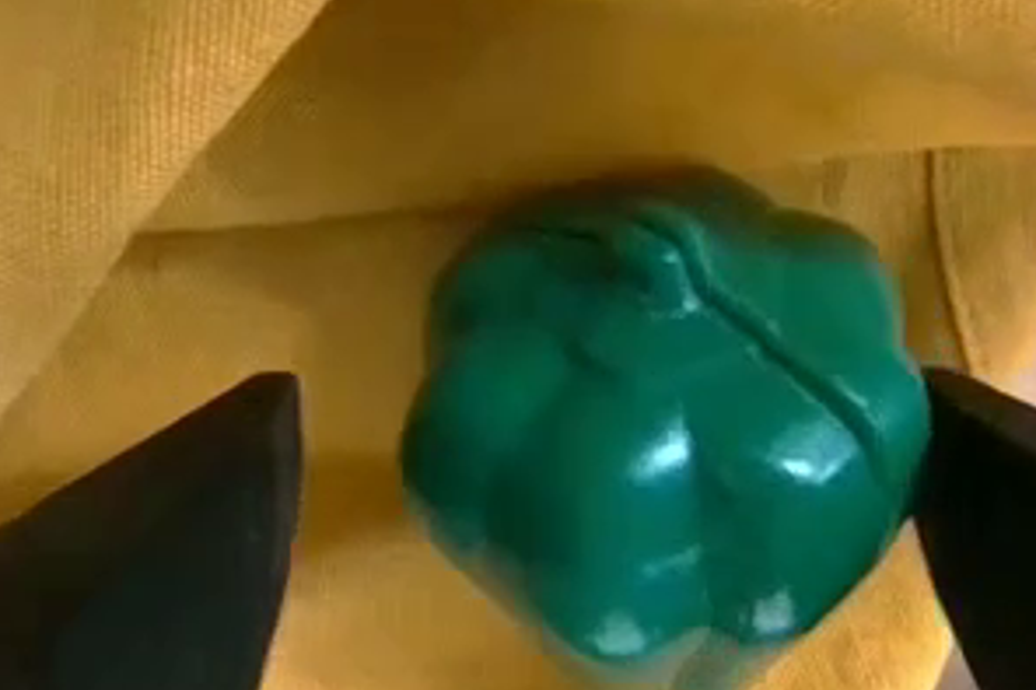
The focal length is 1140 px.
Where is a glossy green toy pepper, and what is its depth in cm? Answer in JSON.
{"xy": [670, 418], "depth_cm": 8.9}
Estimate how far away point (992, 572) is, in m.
0.089
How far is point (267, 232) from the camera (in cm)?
12.0
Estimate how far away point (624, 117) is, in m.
0.106
